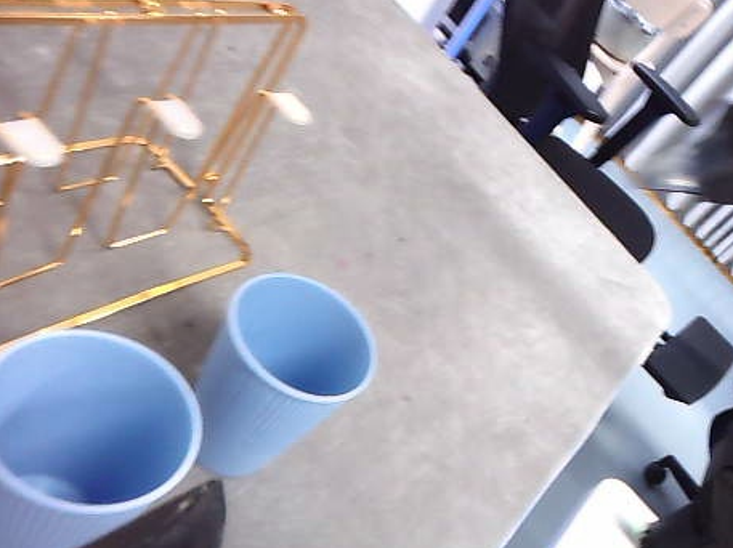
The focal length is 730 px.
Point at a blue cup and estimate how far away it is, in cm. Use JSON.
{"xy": [292, 353], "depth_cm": 43.1}
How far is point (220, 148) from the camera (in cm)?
60.0
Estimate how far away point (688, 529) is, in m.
0.579
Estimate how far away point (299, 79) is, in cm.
73.6
